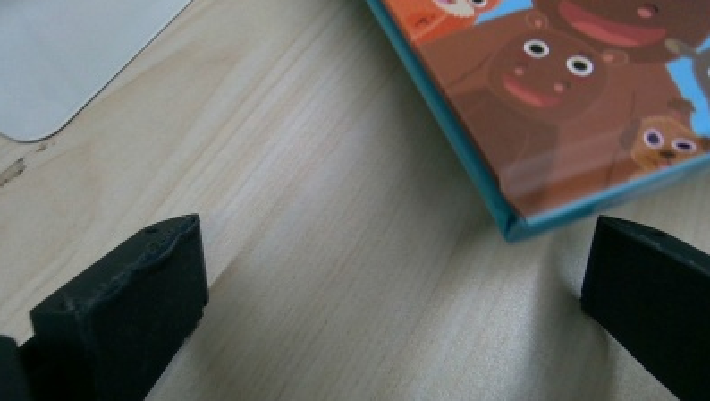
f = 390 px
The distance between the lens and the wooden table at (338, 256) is 0.102 metres.
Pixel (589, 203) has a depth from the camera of 0.079 metres.
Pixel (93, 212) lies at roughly 0.108 metres from the camera.
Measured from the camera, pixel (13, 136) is 0.119 metres away.
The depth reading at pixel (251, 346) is 0.092 metres.
